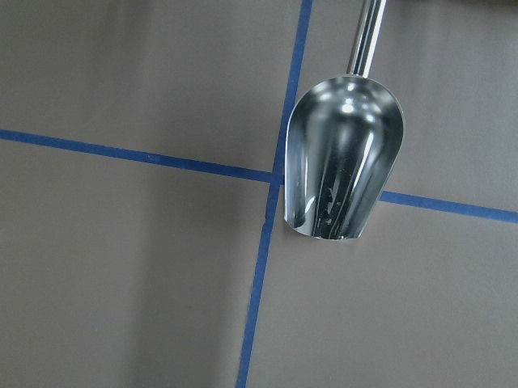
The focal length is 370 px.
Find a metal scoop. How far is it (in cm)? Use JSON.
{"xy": [345, 166], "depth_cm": 32.2}
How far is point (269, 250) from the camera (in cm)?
36.2
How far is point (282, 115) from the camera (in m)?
0.36
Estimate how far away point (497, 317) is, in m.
0.35
